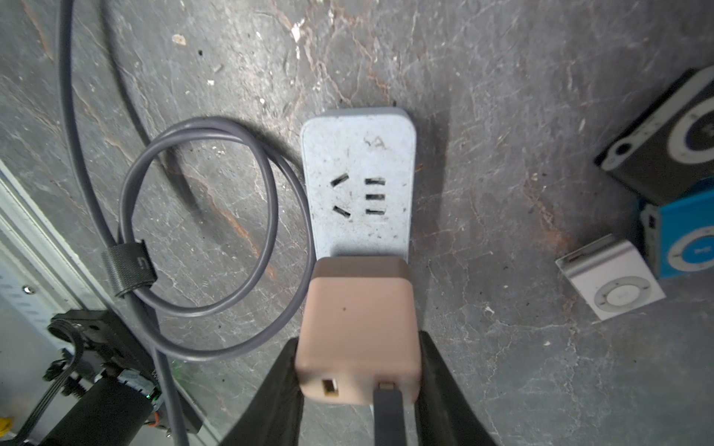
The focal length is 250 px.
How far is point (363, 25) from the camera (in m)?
0.098
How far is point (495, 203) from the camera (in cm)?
12.4
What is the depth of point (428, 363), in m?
0.077
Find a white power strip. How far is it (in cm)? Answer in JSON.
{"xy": [358, 143], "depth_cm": 9.3}
